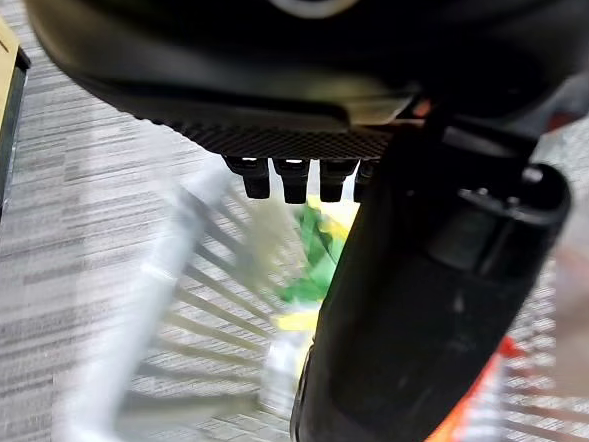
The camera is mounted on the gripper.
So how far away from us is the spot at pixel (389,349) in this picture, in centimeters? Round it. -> 7cm
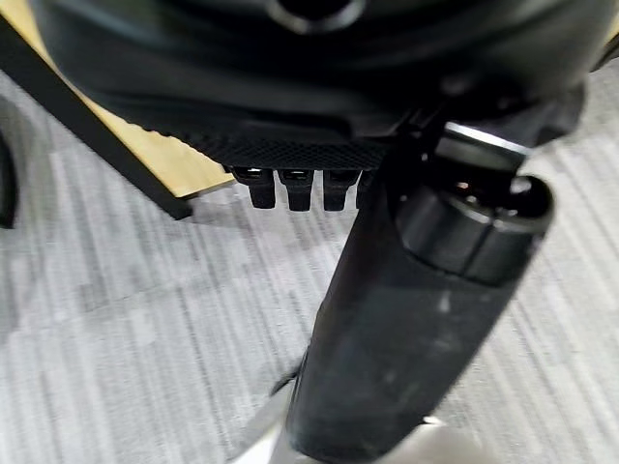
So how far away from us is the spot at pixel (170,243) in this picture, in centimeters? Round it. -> 64cm
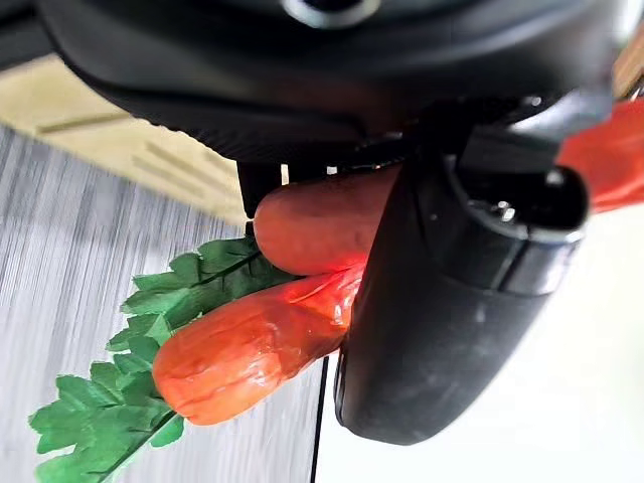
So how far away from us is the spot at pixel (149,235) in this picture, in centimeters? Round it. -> 84cm
